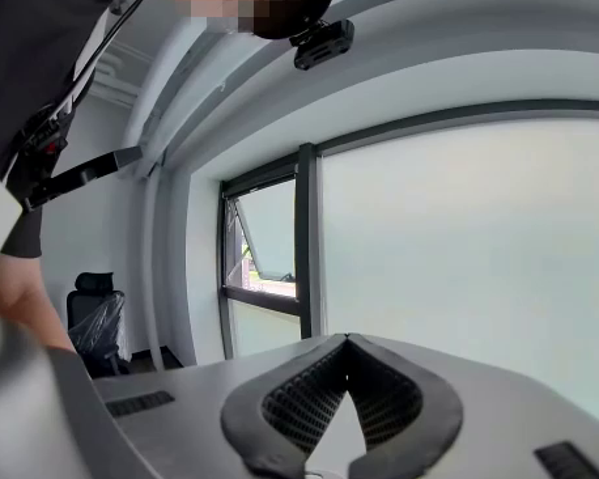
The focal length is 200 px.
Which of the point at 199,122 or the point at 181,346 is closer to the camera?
the point at 199,122

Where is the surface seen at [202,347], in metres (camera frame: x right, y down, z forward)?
(-0.786, 0.827, 1.435)

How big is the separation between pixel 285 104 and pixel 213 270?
127.0 centimetres

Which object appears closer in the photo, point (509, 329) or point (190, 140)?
point (509, 329)

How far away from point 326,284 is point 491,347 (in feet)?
2.679

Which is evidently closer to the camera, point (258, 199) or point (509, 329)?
point (509, 329)

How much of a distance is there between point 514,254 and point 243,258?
5.800 feet

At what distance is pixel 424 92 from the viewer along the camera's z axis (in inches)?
20.15

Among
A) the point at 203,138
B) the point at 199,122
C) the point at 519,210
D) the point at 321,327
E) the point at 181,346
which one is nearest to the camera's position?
the point at 519,210

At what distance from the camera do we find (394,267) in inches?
31.14

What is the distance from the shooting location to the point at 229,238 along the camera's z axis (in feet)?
5.288

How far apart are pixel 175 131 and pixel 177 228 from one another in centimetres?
75.8

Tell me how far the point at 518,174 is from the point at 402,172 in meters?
0.495

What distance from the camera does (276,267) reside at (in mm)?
1533

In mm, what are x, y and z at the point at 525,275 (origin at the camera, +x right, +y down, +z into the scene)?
(817, 148, 434)

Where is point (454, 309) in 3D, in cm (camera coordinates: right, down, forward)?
(60.6, 29.4, 61.6)

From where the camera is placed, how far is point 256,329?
4.610ft

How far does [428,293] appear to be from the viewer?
690 millimetres

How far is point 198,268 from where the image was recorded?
1.453m

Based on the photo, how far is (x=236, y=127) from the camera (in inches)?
40.22

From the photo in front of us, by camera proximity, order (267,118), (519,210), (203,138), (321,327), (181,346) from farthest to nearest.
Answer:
(181,346)
(203,138)
(321,327)
(267,118)
(519,210)

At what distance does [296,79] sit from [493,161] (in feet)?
2.979

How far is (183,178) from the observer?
1.536m
